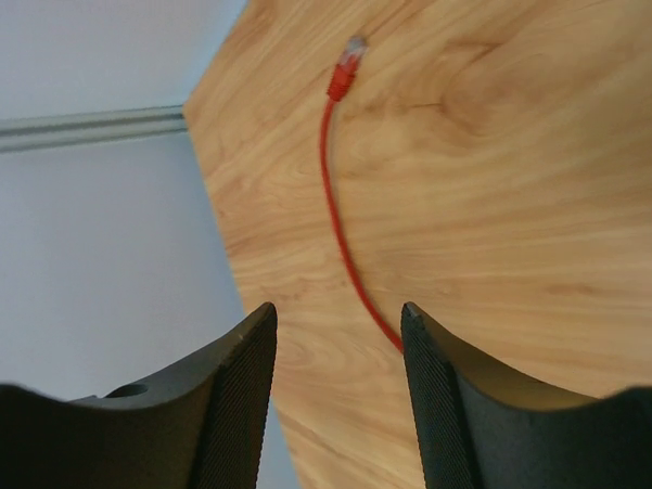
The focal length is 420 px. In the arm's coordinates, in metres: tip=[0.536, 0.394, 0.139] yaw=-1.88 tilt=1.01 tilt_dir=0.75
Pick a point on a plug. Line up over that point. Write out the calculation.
Plug: at (347, 61)
Going straight down, the gripper lands at: (530, 240)
Offset right in the image ≈ -0.140 m
Offset up in the image ≈ 0.083 m
Image right, in the arm's axes = (cos(yaw), sin(yaw)) = (cos(-1.88), sin(-1.88)) = (-0.304, -0.953)
Image up, in the arm's axes = (-sin(yaw), cos(yaw)) = (0.953, -0.304)
Move = offset right × image right + offset up × image up = -0.140 × (-0.304, -0.953) + 0.083 × (0.953, -0.304) = (0.122, 0.108) m
New position = tip + move = (0.536, 0.394) + (0.122, 0.108) = (0.658, 0.502) m
Distance to move = √(0.122² + 0.108²) = 0.163 m
Lined up already (within 0.02 m)? 0.163 ≥ 0.02, so no
